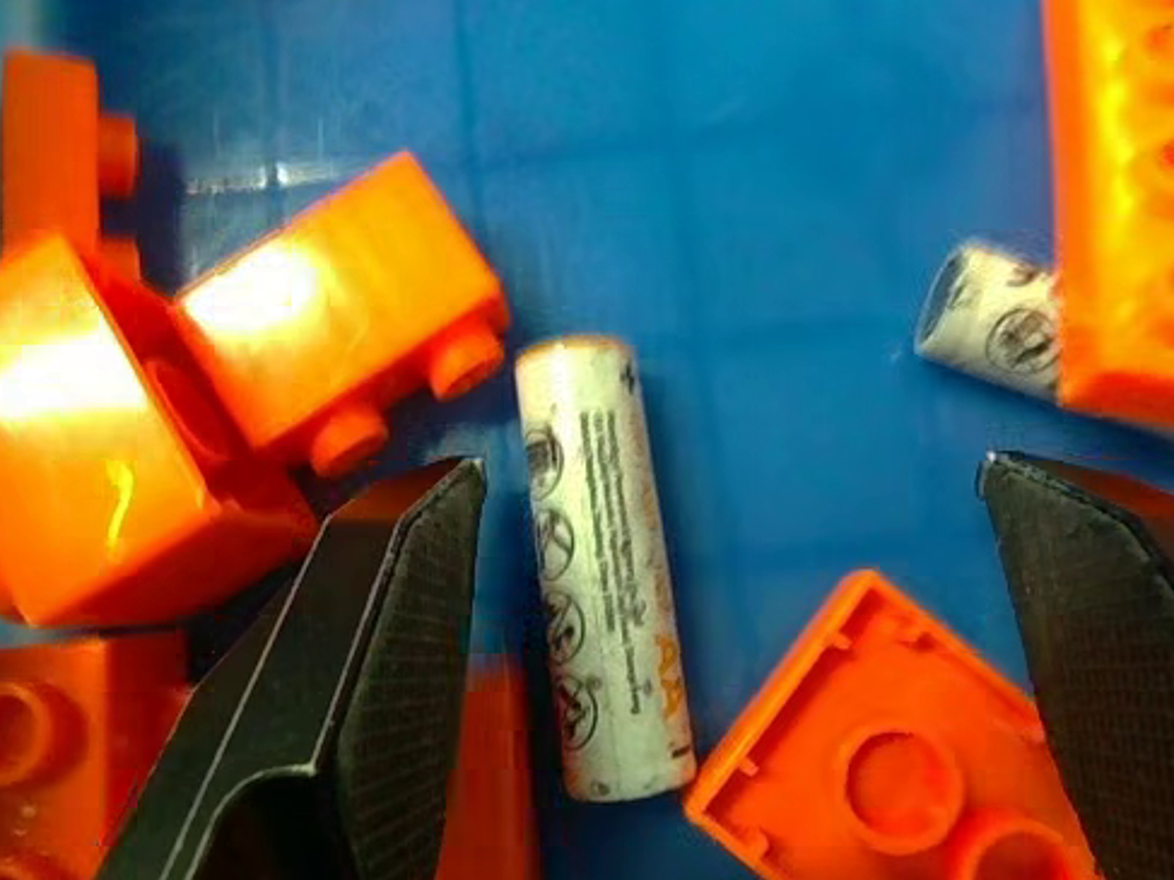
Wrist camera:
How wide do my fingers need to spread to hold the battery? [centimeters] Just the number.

1.4

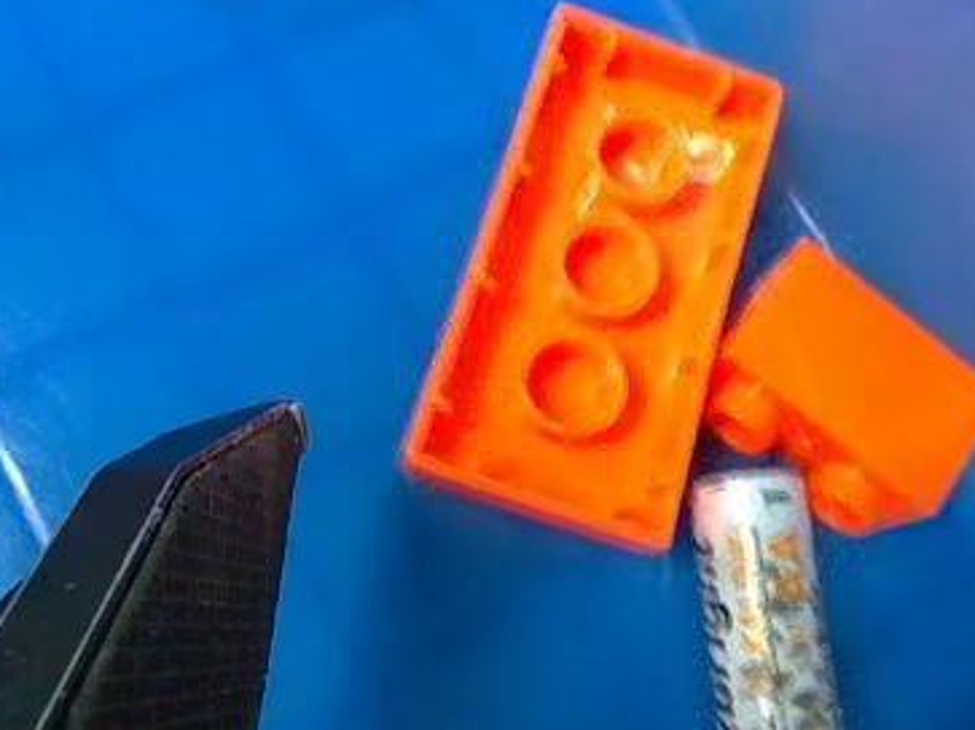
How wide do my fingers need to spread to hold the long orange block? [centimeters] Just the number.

3.0

